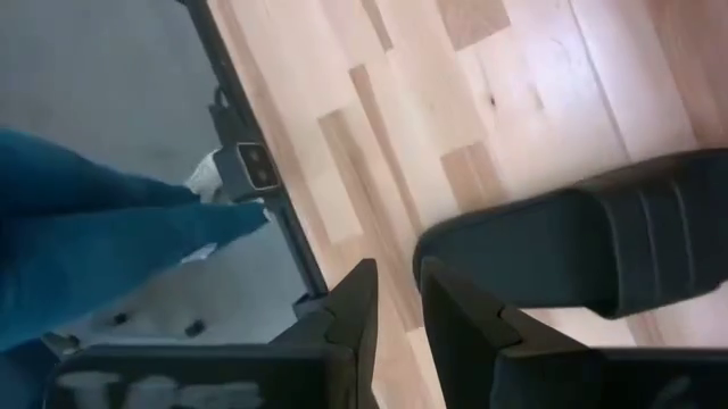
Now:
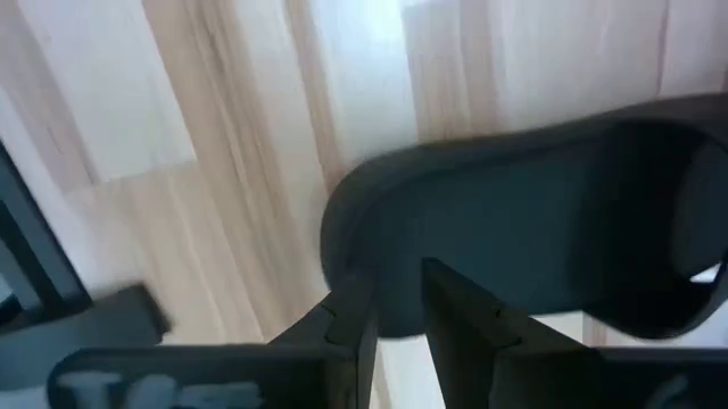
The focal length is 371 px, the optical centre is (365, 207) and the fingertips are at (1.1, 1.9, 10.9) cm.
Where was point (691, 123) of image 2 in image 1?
[592, 191]
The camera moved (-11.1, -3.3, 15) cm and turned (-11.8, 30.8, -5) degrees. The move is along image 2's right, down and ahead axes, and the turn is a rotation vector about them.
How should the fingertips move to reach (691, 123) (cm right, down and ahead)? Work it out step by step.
Match in image 1: (592, 191)
Lens distortion: small
Without the rotation = (592, 191) rotated by (11.8, -30.8, 5) degrees = (375, 129)
Parallax in x = 375 - 691 = -316 px
Pixels from centre = 375 - 365 = 10 px
Depth = (focal length × move right - pixels from centre × move ahead) / parallax = (371 × (-11.1) - 10 × 15) / (-316) = (-4118.1 - 150) / (-316) = -4268.1 / (-316) = 13.5 cm
Right of the camera = (x - centre x) × depth / focal length = (691 - 365) × 13.5 / 371 = 11.9 cm
Down from the camera = (y - centre y) × depth / focal length = (123 - 207) × 13.5 / 371 = -3.1 cm
Offset = (right, down, depth) - fingertips = (11.9, -3.1, 13.5) - (1.1, 1.9, 10.9) = (10.8, -5.0, 2.6) cm
Would closing now pinch that exact spot? no
